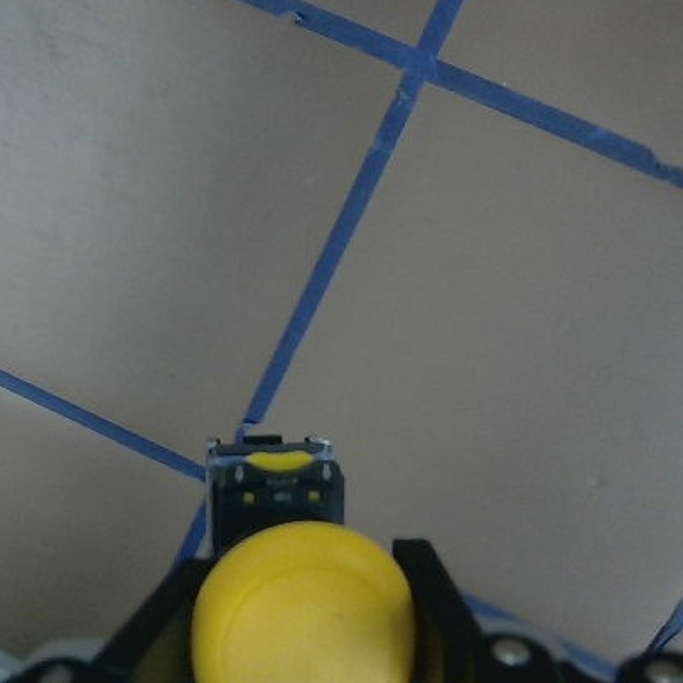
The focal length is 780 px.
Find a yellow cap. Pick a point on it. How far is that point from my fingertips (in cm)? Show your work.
Where the fingertips would meet: at (298, 594), depth ≈ 16.0 cm
Yellow cap: at (306, 619), depth ≈ 13.1 cm
Ahead = object depth - fingertip depth = 13.1 - 16.0 = -2.9 cm
Right of the fingertips ≈ -0.1 cm
Down from the fingertips ≈ -0.7 cm
Distance = √(ahead² + right² + down²) = √((-2.9)² + (-0.1)² + (-0.7)²) = 3.0 cm
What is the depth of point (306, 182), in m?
0.37
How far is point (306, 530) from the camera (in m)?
0.14
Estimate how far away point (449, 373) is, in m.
0.38
